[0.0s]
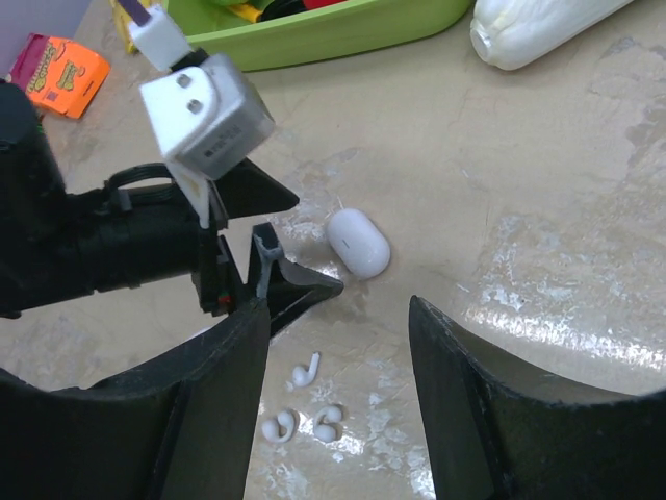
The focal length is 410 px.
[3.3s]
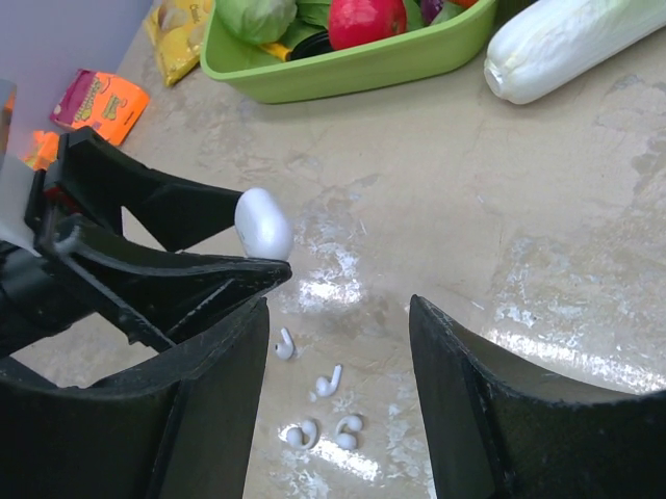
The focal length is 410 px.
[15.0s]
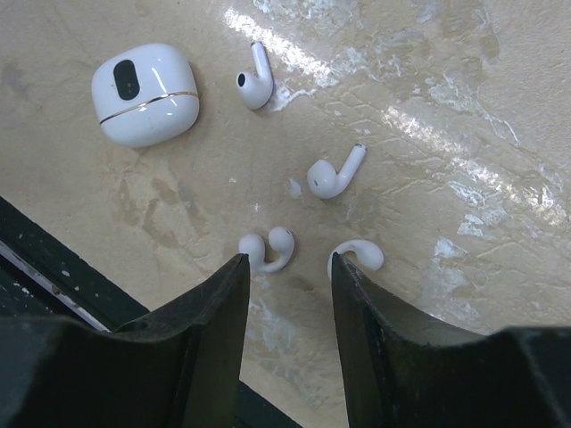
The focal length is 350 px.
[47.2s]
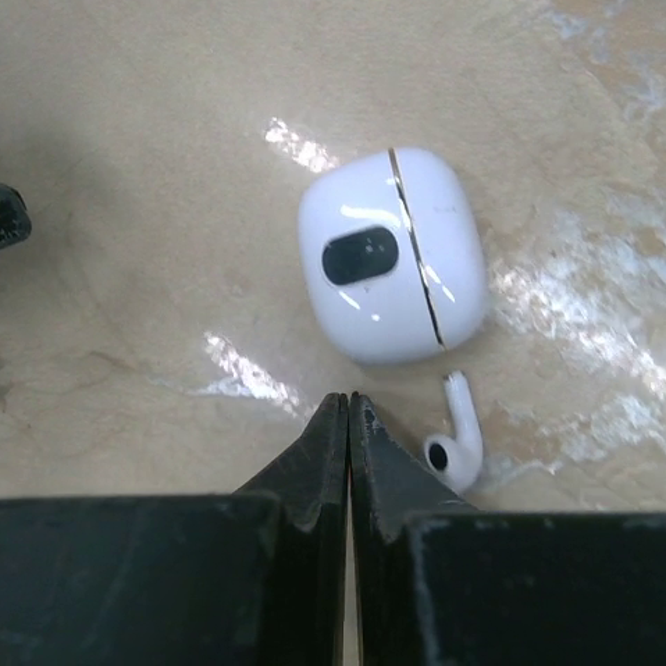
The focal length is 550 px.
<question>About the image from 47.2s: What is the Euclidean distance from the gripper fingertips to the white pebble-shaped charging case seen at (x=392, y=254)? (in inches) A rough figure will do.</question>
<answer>approx 2 inches</answer>
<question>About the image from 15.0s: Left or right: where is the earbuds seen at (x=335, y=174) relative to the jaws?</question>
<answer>My answer: right.</answer>
